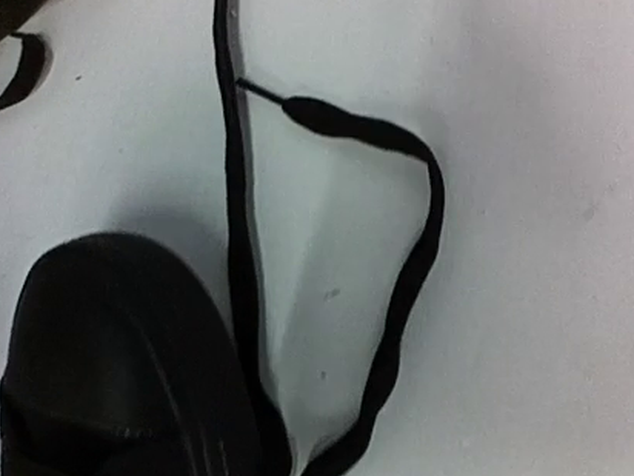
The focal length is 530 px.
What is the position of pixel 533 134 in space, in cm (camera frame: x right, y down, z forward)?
(6.5, -3.2, 15.0)

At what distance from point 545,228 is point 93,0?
20.4 cm

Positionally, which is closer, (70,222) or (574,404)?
(574,404)

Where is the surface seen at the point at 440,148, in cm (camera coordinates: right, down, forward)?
(3.7, -2.7, 15.7)

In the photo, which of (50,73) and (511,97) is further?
(50,73)

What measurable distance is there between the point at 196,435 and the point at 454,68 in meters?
0.132

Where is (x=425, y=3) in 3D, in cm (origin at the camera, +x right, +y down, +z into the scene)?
(3.7, -7.9, 16.5)

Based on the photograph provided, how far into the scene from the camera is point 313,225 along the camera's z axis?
0.538 ft

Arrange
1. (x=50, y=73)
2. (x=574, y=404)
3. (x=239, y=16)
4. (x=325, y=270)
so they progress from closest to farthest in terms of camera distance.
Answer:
(x=574, y=404)
(x=325, y=270)
(x=239, y=16)
(x=50, y=73)

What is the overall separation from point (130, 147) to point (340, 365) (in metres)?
0.110

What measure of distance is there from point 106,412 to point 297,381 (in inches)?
2.32

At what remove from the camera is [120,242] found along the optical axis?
0.462 ft

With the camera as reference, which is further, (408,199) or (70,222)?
(70,222)

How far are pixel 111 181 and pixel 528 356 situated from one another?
155 millimetres

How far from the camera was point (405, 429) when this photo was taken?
0.482ft

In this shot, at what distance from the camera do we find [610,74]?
0.477 feet

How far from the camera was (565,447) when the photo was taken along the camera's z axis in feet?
0.438

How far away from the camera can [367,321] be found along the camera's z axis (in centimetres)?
15.5

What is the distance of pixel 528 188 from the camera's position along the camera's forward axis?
148 mm

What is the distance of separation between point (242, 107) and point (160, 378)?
96 mm

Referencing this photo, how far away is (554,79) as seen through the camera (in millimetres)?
150

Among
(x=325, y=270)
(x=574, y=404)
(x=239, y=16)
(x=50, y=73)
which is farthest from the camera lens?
(x=50, y=73)

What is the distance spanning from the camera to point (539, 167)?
0.485 feet
